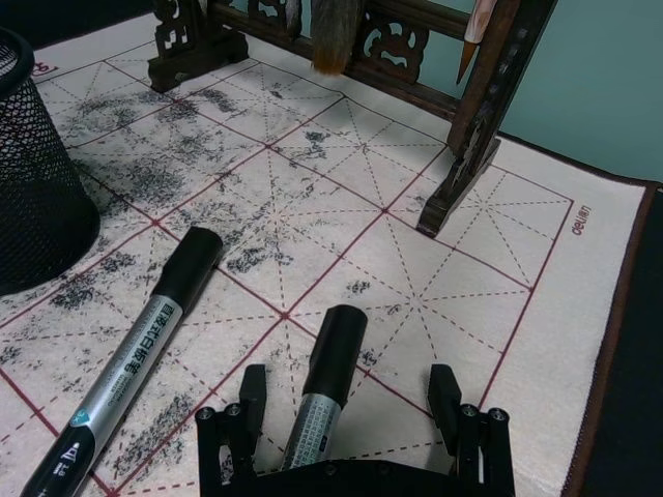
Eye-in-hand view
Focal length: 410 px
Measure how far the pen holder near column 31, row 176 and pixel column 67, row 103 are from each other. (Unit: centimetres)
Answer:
about 17.1 centimetres
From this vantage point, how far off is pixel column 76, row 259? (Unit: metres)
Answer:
about 0.216 metres
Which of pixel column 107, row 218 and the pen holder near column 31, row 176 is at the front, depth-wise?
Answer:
the pen holder near column 31, row 176
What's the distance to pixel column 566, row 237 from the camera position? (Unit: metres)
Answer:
about 0.260 metres
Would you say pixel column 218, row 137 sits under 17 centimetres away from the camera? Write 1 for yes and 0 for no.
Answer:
0
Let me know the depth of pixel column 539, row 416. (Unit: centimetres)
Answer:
about 18.2 centimetres
